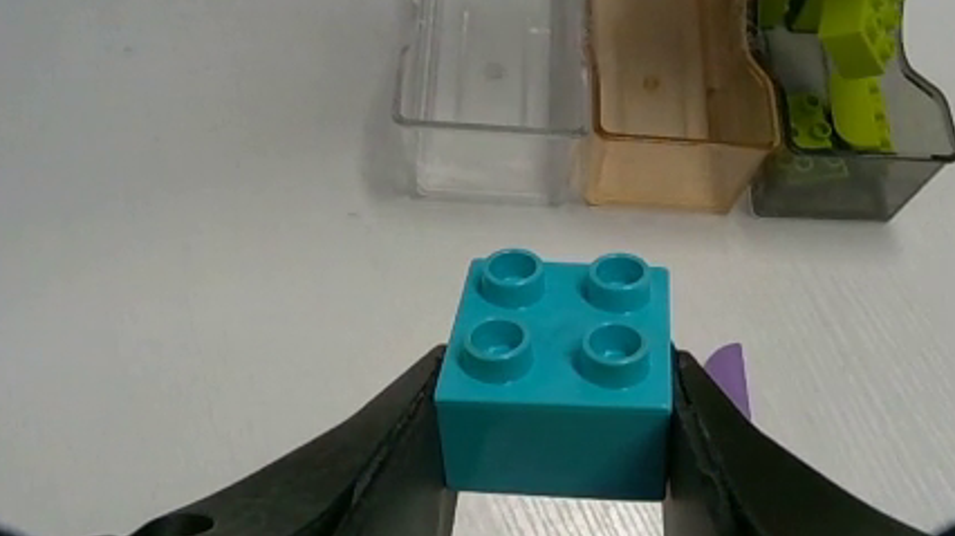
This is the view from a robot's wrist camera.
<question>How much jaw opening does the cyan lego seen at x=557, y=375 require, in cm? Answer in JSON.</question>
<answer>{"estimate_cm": 3.2}</answer>
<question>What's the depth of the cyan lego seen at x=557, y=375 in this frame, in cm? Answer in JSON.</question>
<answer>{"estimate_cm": 12.0}</answer>
